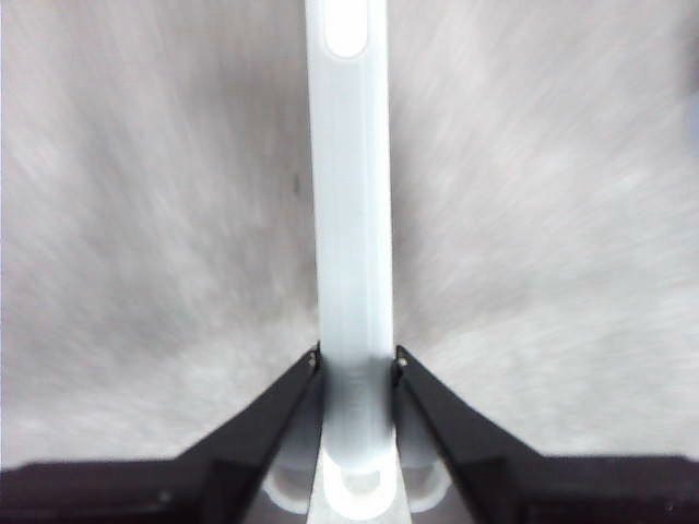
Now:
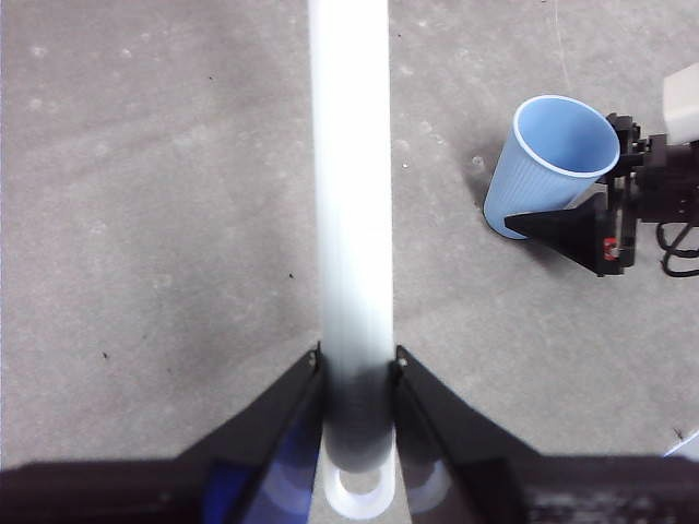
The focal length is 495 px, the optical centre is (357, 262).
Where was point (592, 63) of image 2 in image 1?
out of view
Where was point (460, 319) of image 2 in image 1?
[594, 324]
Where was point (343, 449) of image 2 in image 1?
moved
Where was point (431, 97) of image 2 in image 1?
out of view
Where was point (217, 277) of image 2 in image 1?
[157, 170]
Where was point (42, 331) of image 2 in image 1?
out of view
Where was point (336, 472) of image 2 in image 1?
moved
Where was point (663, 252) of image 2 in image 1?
out of view
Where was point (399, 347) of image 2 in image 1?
on the gripper
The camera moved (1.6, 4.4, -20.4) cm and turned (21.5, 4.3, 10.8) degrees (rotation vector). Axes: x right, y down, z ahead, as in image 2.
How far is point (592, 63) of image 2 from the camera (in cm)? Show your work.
Same point in image 1: out of view, so can't triangulate
Depth: about 61.8 cm
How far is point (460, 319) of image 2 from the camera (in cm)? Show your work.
Same point in image 1: (594, 324)
Lens distortion: small
Corrected for the turn = (594, 324) rotated by (-21.5, -4.3, -10.8) degrees = (598, 476)
Shift in y = 476 - 319 = 157 px
Pixels from centre = 476 - 262 = 214 px
Depth = (focal length * move down - pixels from centre * move ahead) / shift = (495 * 4.4 - 214 * (-20.4)) / 157 = (2178 - (-4365.6)) / 157 = 6543.6 / 157 = 41.7 cm
